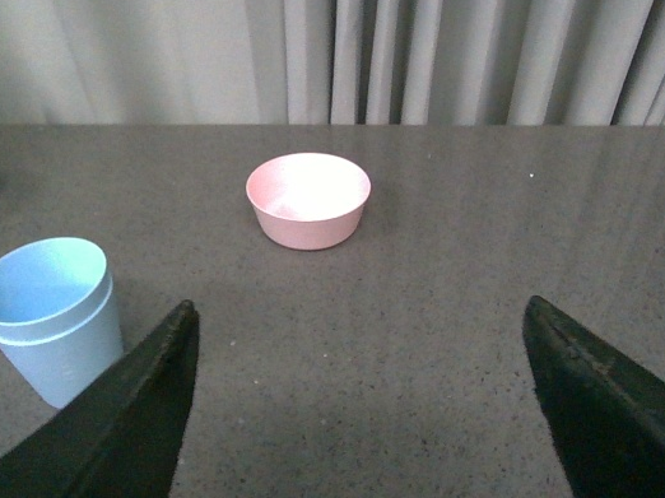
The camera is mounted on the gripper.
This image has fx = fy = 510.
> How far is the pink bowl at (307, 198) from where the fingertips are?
The gap is 17.6 inches.
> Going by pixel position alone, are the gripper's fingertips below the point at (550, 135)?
Yes.
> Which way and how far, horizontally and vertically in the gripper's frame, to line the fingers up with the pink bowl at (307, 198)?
Shift 0.8 inches to the left and 8.0 inches down.
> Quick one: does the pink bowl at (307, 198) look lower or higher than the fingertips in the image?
The pink bowl at (307, 198) is higher in the image.
